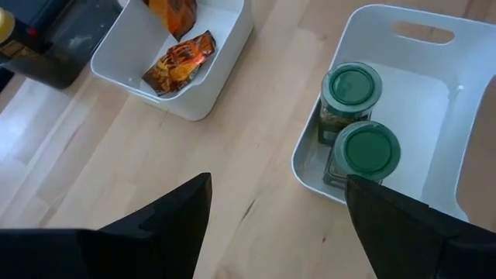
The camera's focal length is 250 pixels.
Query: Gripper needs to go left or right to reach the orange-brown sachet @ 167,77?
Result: Pretty sure it's left.
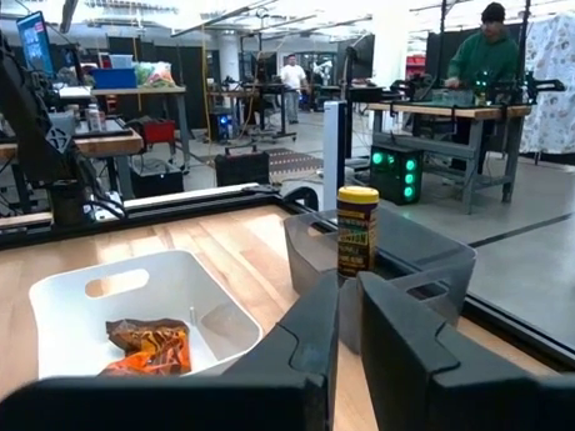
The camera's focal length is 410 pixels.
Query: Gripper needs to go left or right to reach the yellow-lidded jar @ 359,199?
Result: Pretty sure it's right.
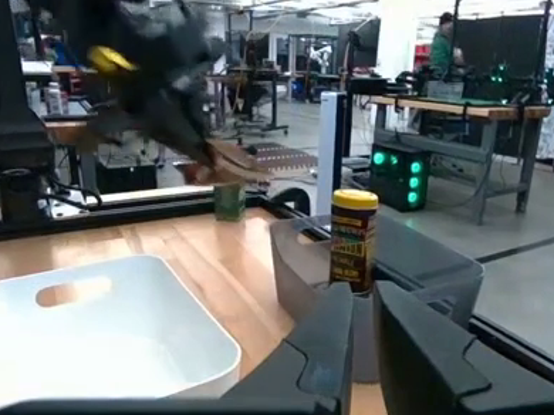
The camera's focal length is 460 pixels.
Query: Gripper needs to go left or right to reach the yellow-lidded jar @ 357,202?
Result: Pretty sure it's right.
